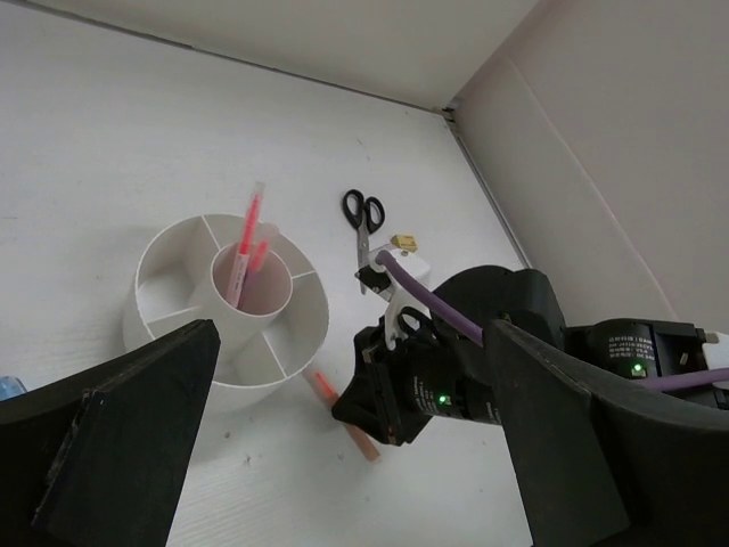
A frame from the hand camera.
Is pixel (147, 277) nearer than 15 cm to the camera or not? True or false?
false
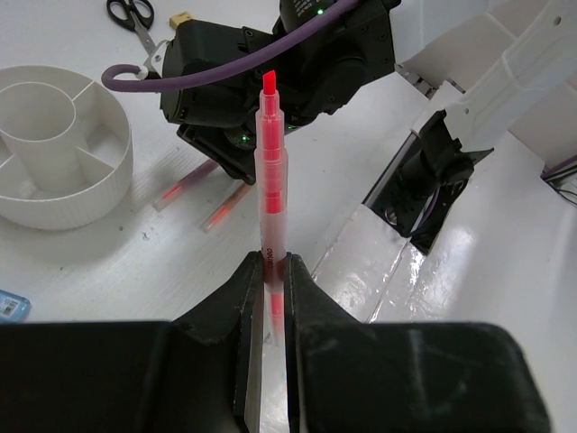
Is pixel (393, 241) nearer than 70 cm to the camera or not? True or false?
true
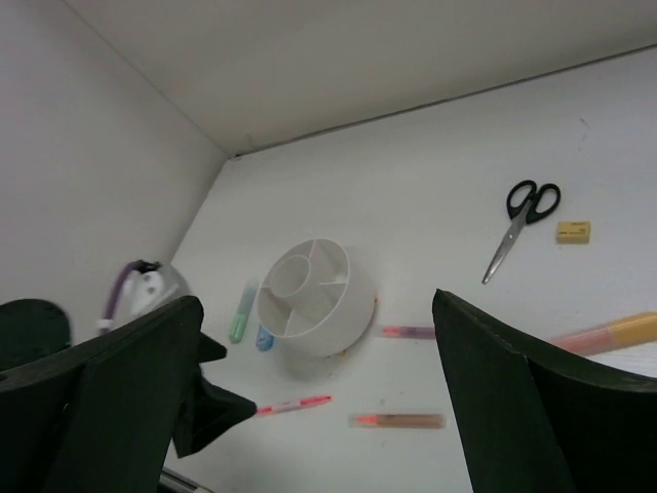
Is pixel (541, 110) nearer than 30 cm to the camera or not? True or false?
false
